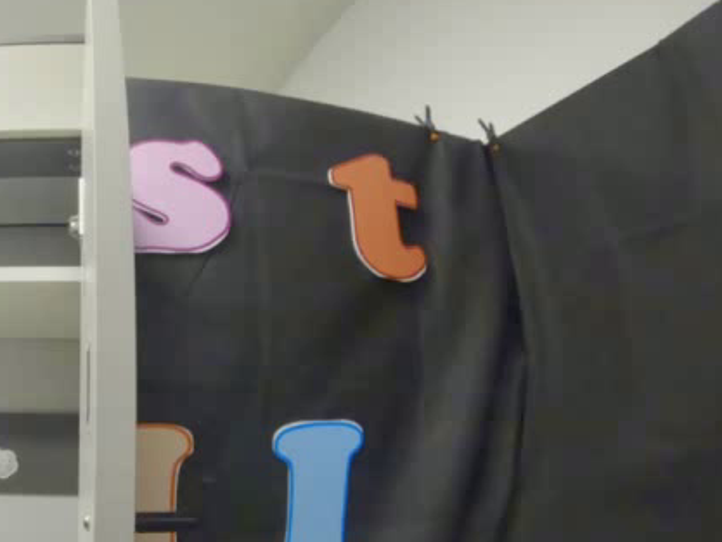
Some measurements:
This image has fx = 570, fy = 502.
Judging by eye, point (528, 355) is 967 mm from the camera.
Point (293, 328) lies at roughly 832 mm from the camera.
From point (257, 496) to point (385, 73) it is 1506 mm.
